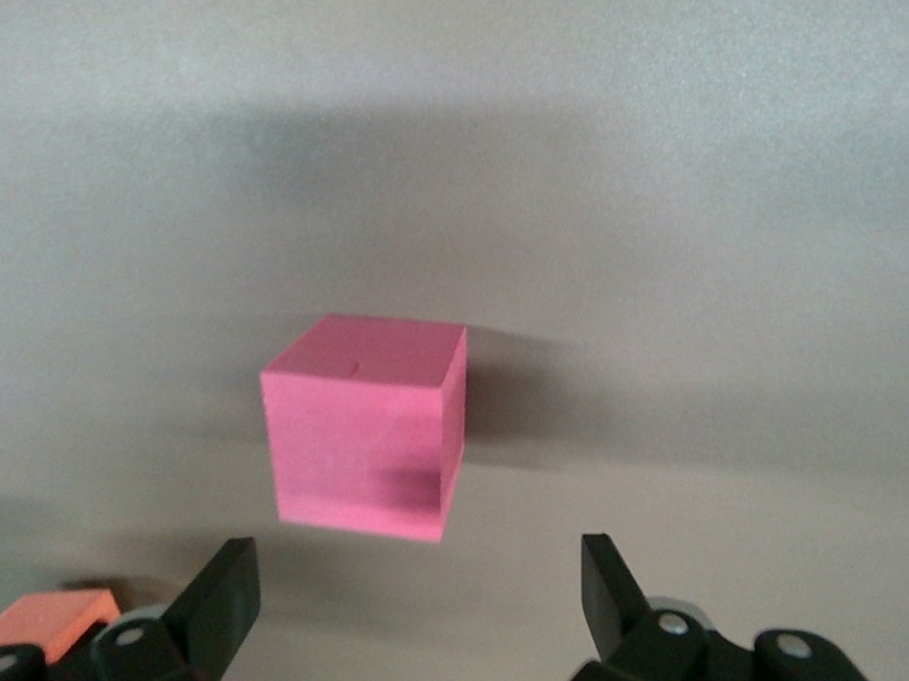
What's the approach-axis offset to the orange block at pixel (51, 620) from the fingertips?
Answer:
Roughly 0.114 metres.
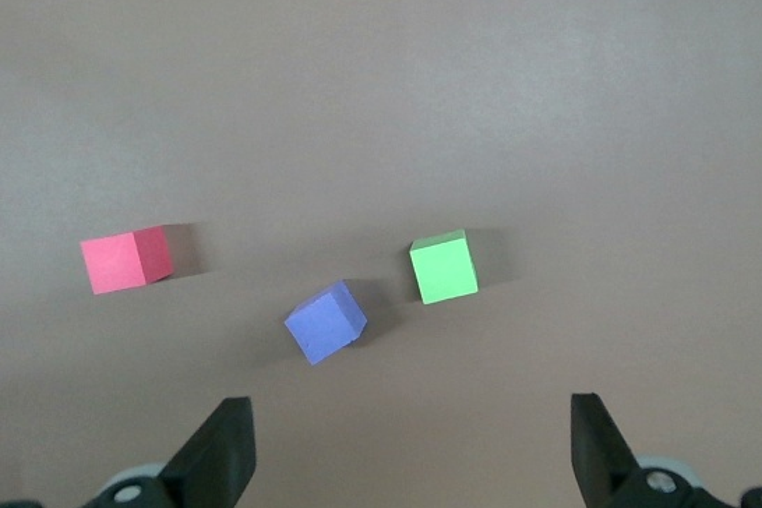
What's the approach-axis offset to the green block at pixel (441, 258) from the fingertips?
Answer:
Roughly 0.403 metres.
